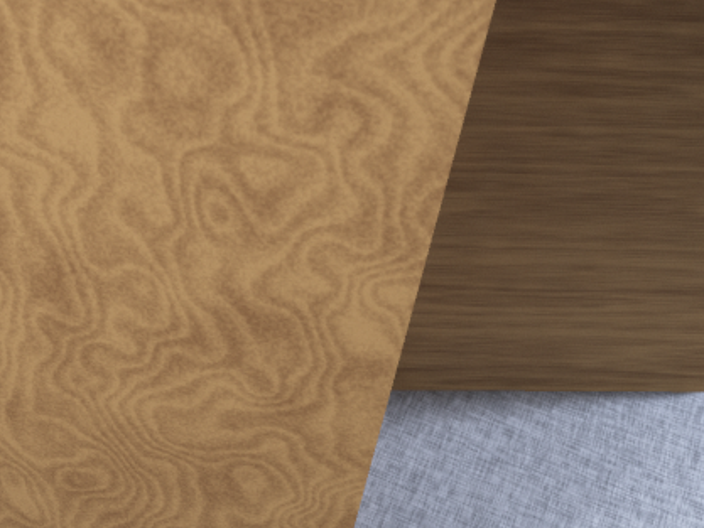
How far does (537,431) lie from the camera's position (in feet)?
2.757

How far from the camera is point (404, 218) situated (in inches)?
13.62

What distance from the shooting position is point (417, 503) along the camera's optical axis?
0.771 metres

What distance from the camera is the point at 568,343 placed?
83.1 cm

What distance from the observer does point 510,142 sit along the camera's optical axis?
685 mm

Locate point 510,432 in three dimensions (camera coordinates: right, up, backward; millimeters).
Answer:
(125, -135, -835)

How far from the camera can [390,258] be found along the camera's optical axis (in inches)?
14.12

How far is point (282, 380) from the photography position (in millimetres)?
409

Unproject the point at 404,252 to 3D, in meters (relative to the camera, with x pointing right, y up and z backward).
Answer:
(0.018, 0.004, -0.356)

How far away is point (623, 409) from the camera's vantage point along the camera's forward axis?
872mm

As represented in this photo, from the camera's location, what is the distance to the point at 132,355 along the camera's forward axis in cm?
41.5
